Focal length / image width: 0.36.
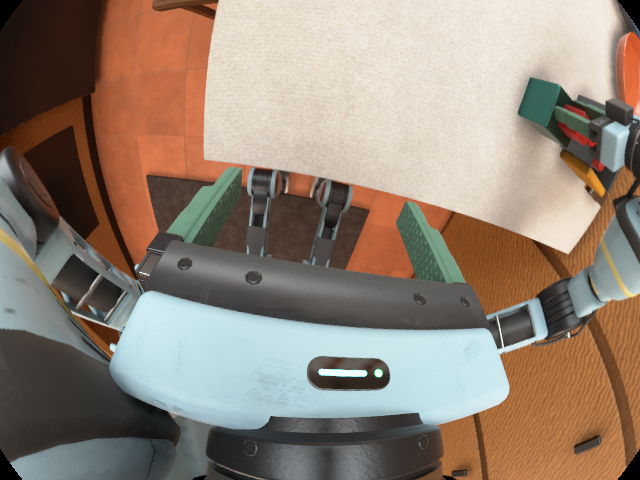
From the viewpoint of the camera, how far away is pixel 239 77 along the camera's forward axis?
0.797ft

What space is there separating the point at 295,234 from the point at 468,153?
1.119 metres

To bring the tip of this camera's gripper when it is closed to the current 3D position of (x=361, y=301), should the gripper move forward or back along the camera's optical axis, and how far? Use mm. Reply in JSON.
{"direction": "back", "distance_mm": 88}

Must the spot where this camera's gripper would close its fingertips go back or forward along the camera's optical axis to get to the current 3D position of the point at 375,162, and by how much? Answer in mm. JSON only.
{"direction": "forward", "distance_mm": 177}

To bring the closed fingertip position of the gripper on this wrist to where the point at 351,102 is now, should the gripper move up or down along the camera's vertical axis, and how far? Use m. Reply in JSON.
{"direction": "up", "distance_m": 0.155}

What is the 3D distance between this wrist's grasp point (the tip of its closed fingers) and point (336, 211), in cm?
57.3

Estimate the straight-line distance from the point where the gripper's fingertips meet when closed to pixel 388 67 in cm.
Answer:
23.1

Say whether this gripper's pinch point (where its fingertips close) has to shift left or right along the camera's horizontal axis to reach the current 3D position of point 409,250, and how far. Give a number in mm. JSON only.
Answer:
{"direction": "right", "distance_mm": 52}

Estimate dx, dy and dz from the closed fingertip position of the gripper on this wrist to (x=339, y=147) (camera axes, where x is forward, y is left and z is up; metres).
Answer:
(0.164, -0.025, 0.104)

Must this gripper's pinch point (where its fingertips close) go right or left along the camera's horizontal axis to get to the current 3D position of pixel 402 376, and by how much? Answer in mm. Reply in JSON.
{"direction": "right", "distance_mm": 16}

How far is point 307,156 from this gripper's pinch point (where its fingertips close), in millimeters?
198

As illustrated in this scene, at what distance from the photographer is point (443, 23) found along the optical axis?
17.8 centimetres

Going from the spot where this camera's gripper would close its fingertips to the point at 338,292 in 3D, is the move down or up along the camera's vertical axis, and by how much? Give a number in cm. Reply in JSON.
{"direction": "down", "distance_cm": 4.4}

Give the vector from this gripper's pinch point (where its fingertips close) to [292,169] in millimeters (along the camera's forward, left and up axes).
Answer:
(187, 45, 78)

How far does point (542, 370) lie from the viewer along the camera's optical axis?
44.2cm

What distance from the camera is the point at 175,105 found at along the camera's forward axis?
0.848 metres

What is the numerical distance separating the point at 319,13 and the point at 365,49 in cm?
7.7

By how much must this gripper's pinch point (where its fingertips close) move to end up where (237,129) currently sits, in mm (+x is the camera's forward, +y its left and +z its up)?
(143, 123, 131)

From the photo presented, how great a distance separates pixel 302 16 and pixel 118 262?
2.051 meters

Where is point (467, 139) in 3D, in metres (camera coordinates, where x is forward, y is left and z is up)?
(0.289, -0.234, 0.159)
